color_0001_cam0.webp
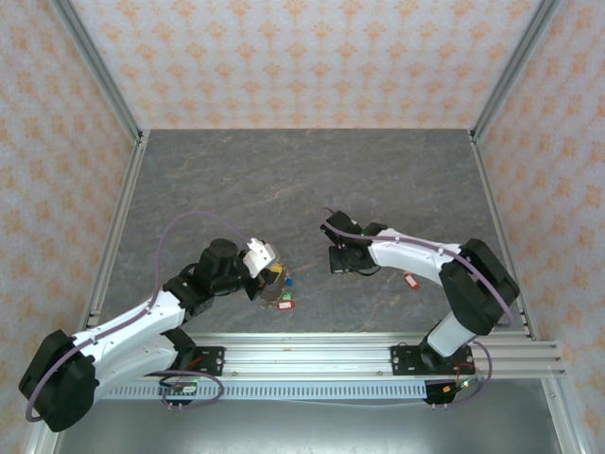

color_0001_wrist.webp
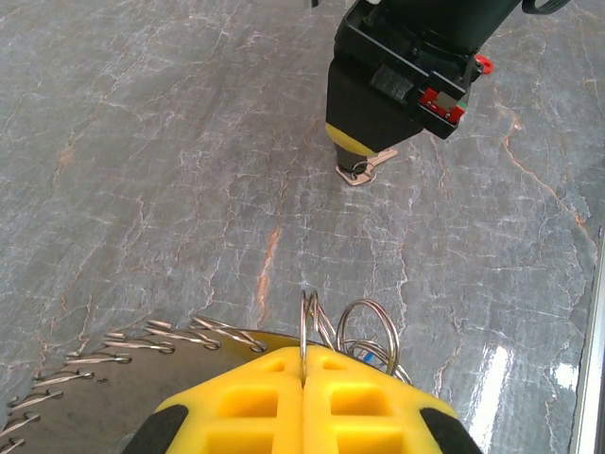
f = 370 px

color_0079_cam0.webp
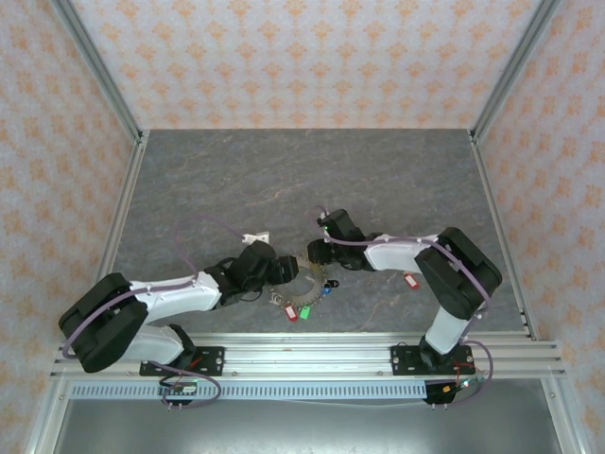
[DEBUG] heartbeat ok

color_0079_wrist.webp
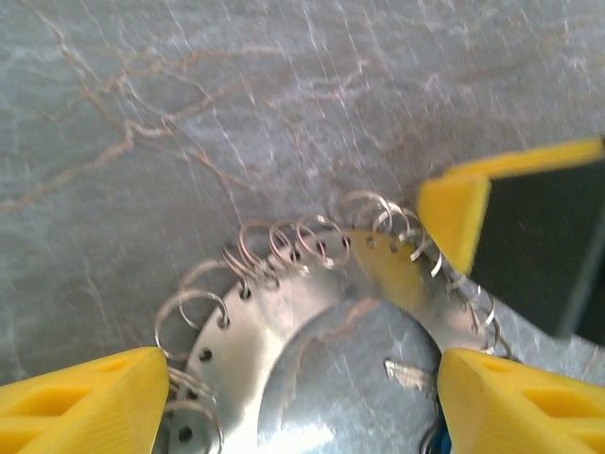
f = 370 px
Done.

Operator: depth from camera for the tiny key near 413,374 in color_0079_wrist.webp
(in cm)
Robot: ~16.0 cm
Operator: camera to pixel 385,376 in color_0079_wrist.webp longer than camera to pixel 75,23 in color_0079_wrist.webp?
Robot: Yep
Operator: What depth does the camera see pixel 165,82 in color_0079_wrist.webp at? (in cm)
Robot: ~12.6 cm
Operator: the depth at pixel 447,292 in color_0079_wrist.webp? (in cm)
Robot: ~17.6 cm
